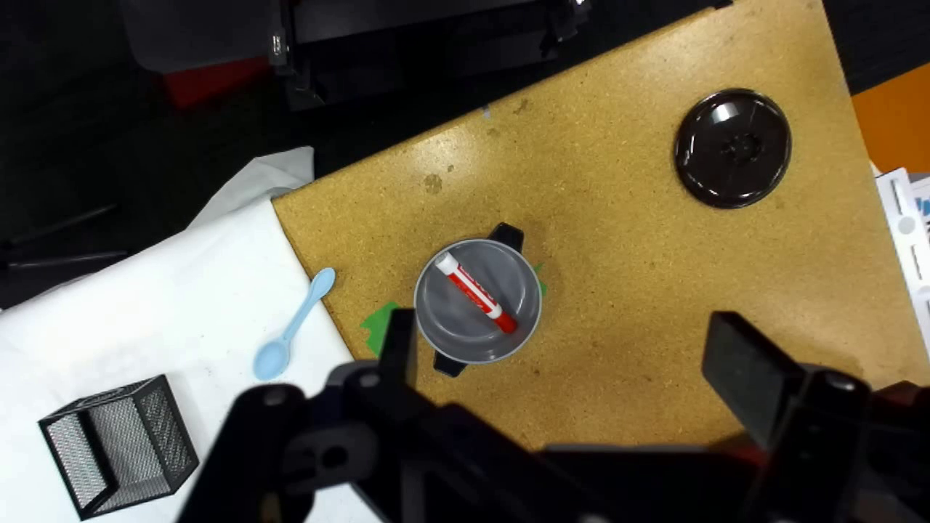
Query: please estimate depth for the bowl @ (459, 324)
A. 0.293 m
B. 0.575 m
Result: B. 0.575 m
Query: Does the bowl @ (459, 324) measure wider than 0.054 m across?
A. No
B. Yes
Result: B. Yes
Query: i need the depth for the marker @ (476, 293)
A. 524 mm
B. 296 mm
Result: A. 524 mm
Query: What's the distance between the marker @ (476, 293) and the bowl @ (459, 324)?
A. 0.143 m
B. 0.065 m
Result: B. 0.065 m
